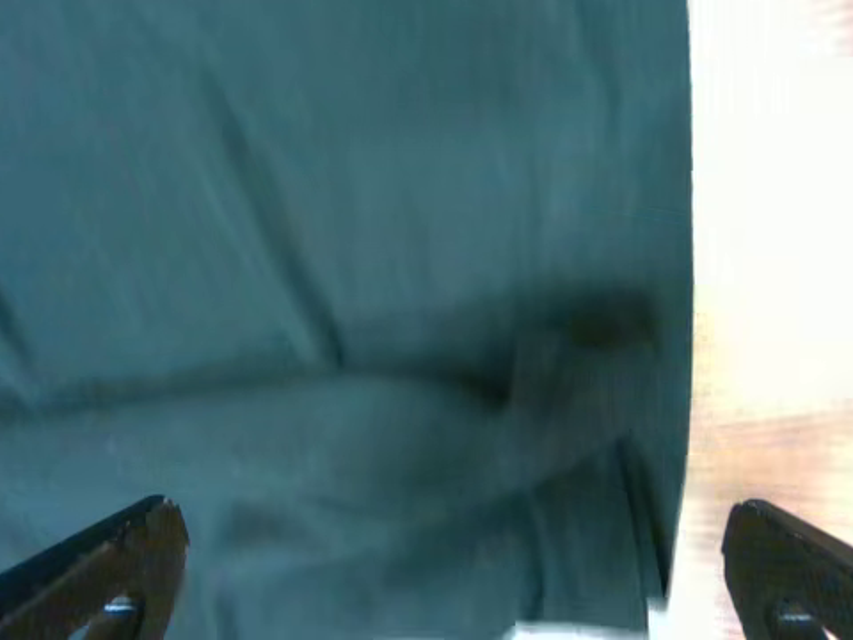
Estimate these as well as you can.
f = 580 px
Along the gripper's pointing direction, would the black garment at (290, 228) lie beyond a 22 cm advance? No.
How much do the fingers need to go left or right to get in line with the black garment at (290, 228)? (in cm) Tell me briefly. That's 6.2 cm to the left.
